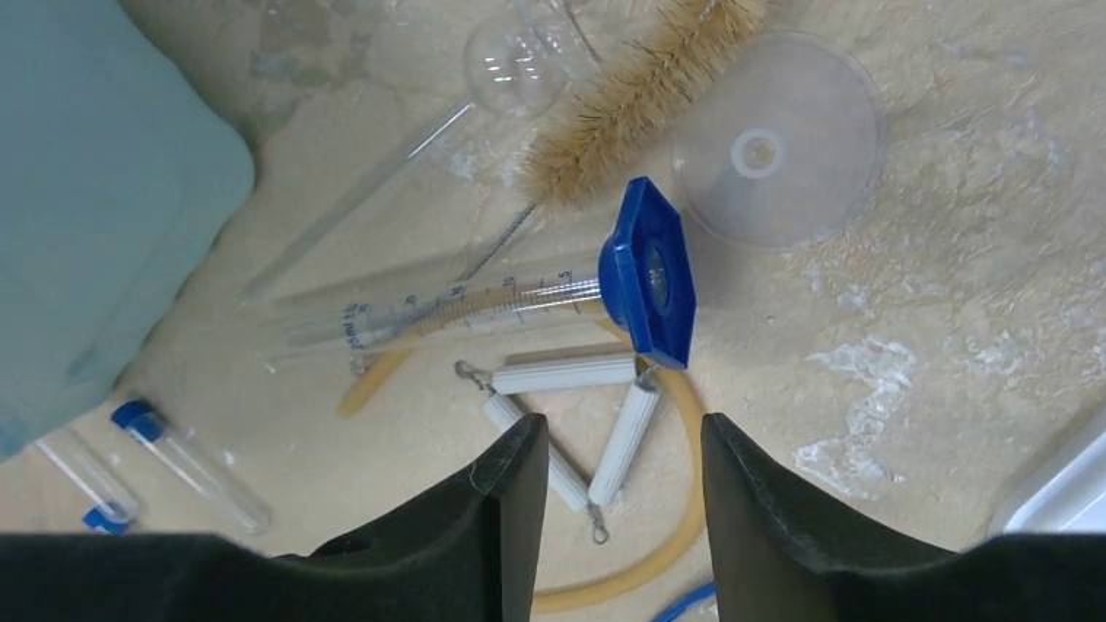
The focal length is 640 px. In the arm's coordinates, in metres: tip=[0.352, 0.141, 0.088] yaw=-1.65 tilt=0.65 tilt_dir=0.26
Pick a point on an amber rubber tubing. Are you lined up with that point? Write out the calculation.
Amber rubber tubing: pixel (574, 597)
Where the gripper would land, going straight down: (659, 373)
Gap right in the picture ≈ -0.043 m
Gap up in the picture ≈ -0.114 m
Picture right, in the arm's axes = (cos(yaw), sin(yaw)) = (cos(-1.65), sin(-1.65)) = (-0.079, -0.997)
Picture up, in the arm's axes = (-sin(yaw), cos(yaw)) = (0.997, -0.079)
Move = gap right × picture right + gap up × picture up = -0.043 × (-0.079, -0.997) + (-0.114) × (0.997, -0.079) = (-0.110, 0.052) m
Target = tip + move = (0.352, 0.141) + (-0.110, 0.052) = (0.242, 0.193) m
Length of the move = √((-0.110)² + 0.052²) = 0.122 m
Lined up (within 0.02 m)? 0.122 ≥ 0.02, so no
